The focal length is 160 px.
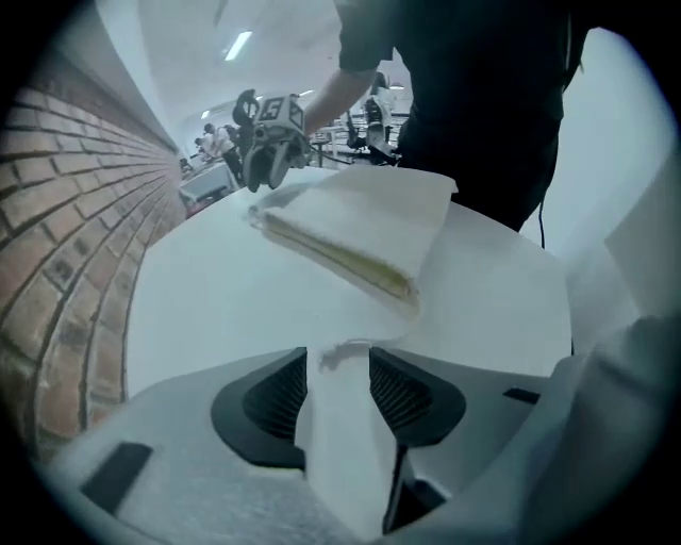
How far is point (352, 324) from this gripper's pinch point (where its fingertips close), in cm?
2.1

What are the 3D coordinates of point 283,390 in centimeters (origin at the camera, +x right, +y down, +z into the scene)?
(-2.7, 5.7, 6.3)

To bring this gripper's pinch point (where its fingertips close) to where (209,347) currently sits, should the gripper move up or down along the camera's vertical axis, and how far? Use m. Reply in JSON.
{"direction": "down", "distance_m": 0.022}

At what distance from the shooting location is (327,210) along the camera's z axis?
0.224m

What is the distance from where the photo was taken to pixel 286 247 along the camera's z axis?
0.208 metres

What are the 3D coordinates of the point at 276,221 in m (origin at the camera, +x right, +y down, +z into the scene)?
(-0.097, -0.073, 0.224)

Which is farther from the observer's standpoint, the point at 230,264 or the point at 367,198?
the point at 367,198

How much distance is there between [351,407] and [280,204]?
34.0 centimetres

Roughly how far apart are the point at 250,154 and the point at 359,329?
0.348 metres

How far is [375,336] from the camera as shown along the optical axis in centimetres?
11.9

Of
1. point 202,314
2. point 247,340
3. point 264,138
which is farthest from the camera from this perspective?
point 264,138

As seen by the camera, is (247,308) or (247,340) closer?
(247,340)

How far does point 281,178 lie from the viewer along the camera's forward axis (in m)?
0.276

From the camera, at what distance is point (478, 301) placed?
12.8 cm

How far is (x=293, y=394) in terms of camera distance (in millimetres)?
71

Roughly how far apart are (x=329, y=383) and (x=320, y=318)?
0.053m

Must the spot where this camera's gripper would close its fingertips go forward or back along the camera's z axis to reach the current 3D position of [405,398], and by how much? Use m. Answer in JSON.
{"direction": "back", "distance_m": 0.049}

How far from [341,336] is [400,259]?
0.302ft

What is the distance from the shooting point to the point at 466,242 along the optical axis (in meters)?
0.185

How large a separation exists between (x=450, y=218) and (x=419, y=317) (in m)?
0.194

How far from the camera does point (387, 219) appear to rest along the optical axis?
19.9 cm

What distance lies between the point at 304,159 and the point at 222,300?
0.304 metres

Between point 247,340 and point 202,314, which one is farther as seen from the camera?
point 202,314

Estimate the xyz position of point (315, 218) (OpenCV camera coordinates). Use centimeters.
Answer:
(-3.5, -7.0, 21.0)

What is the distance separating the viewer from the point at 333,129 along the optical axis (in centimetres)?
205.5

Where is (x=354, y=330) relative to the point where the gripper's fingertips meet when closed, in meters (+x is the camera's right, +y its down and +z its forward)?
(0.003, -0.005, 0.015)

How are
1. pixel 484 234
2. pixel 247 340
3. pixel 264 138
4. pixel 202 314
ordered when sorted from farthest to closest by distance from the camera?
pixel 264 138
pixel 484 234
pixel 202 314
pixel 247 340
